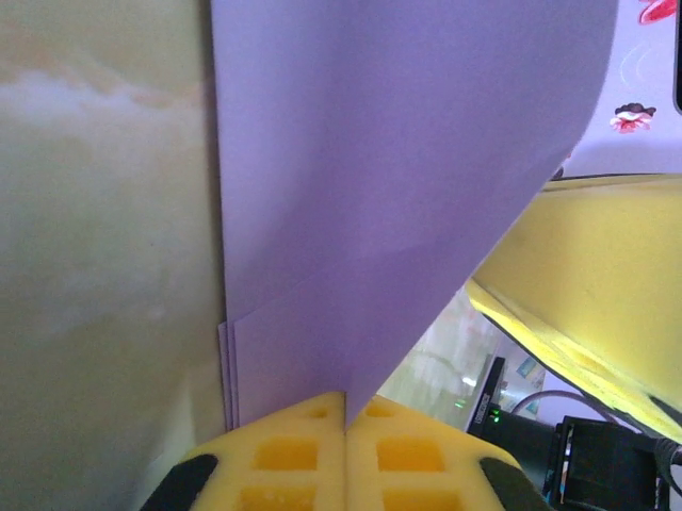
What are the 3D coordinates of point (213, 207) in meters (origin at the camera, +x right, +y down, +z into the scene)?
(-0.019, -0.007, 0.061)

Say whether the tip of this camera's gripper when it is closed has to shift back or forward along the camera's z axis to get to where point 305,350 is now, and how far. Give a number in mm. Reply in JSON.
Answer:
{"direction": "back", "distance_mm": 17}

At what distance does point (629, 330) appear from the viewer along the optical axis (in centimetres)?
6.3

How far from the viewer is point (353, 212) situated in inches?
2.73

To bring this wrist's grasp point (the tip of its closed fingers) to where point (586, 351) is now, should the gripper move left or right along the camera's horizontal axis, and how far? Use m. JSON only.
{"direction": "right", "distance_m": 0.038}

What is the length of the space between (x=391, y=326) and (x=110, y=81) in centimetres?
5.6

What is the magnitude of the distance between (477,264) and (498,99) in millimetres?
26

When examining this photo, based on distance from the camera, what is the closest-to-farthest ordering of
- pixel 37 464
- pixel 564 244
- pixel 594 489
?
1. pixel 37 464
2. pixel 564 244
3. pixel 594 489

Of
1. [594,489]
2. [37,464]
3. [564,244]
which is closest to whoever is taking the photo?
[37,464]

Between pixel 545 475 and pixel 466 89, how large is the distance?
0.40 meters

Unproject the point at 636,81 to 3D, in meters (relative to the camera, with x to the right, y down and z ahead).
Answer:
(0.364, -0.214, 0.510)

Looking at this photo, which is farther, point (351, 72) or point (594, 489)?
point (594, 489)

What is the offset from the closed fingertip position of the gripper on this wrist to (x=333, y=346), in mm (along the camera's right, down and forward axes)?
(-3, -13, -16)

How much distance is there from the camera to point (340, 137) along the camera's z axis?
64 mm

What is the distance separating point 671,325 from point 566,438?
37.4 centimetres

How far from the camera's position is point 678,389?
0.198 ft

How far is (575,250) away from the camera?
0.216ft

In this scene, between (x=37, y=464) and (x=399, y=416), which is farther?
(x=399, y=416)

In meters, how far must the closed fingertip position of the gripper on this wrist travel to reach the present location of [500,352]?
0.46

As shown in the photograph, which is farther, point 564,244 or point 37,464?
point 564,244

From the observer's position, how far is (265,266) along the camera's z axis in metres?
0.07

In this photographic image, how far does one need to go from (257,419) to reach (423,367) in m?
0.13

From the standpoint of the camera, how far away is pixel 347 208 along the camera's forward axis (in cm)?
6.9

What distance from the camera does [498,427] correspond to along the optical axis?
386mm

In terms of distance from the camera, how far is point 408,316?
0.07 meters

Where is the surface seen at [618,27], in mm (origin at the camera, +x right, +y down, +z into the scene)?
(336, -276, 501)

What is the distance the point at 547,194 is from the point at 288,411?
0.06 meters
